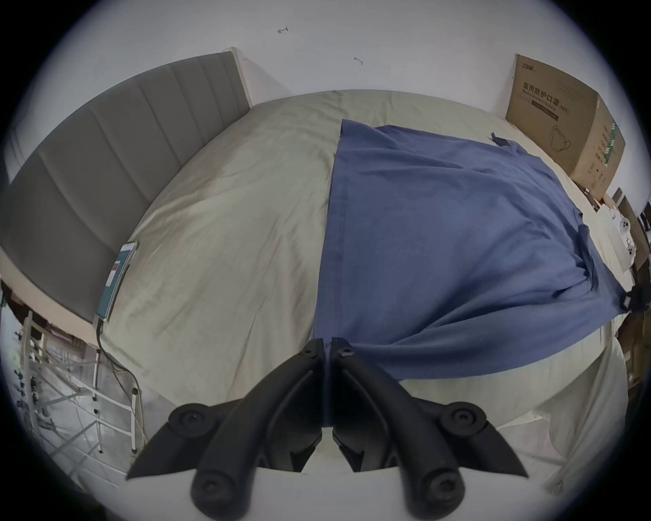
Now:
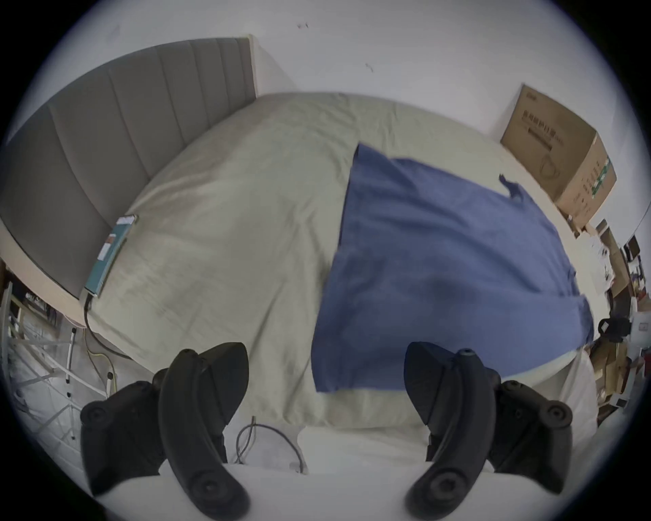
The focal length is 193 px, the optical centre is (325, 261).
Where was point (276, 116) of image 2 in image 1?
[267, 123]
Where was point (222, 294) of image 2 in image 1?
[208, 315]
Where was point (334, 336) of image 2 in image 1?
hidden
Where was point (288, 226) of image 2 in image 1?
[272, 237]
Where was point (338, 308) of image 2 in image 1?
[321, 326]
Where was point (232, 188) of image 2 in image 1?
[220, 204]
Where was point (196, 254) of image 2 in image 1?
[187, 276]
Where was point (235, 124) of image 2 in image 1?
[228, 138]
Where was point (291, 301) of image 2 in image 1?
[272, 320]
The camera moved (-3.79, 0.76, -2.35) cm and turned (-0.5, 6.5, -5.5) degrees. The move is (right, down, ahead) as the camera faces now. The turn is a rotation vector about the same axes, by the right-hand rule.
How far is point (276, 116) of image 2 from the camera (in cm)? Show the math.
Match in image 1: (267, 123)
Lens distortion: too large to triangulate
Depth ~ 48.2 cm
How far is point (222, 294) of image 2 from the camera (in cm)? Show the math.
Match in image 1: (208, 315)
Lens distortion: too large to triangulate
Depth ~ 18.1 cm
